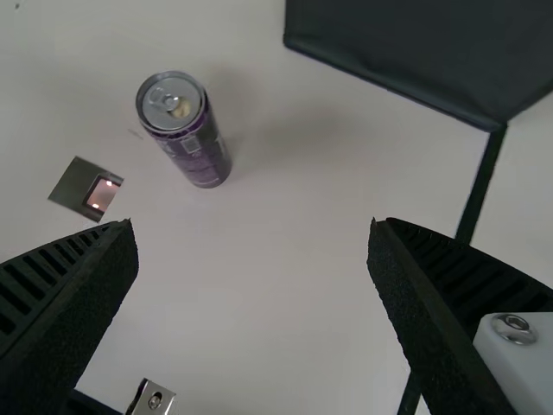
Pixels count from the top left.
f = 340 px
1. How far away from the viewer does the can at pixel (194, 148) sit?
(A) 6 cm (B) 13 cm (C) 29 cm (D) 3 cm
C
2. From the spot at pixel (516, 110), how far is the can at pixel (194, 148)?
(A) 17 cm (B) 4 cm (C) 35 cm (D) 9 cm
C
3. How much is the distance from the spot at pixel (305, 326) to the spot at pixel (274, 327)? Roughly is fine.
3 cm
